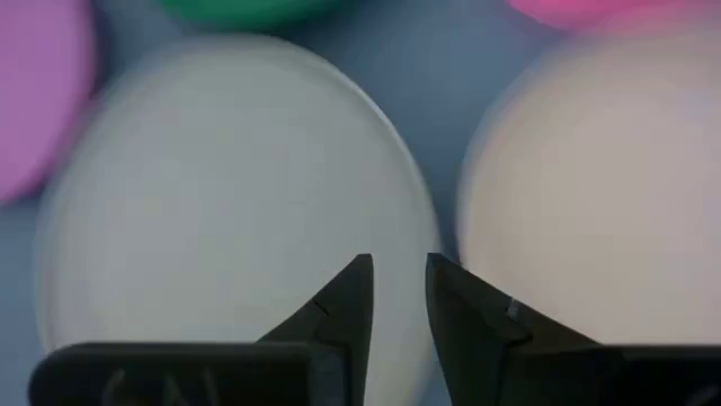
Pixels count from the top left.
Is the camera more than 30 centimeters away from point [268, 42]? Return a boolean. -> False
How much distance separates the camera from point [416, 214]? -> 19.7 centimeters
Work out whether point [134, 19] or point [321, 234] is the more distant one. -> Point [134, 19]
How far into the scene is point [214, 183], counting from the camera? -> 23.5 centimeters
